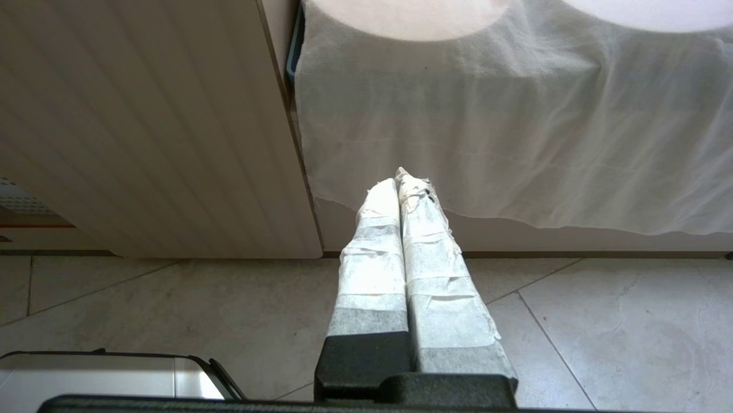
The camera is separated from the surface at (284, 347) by 66.6 centimetres.
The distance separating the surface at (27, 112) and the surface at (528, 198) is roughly 62.1 centimetres.
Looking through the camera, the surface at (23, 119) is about 39.8 centimetres away.
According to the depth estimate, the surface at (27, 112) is 39.0 centimetres from the camera.
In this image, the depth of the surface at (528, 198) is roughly 52.5 centimetres.
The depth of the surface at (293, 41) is 39.0 centimetres.
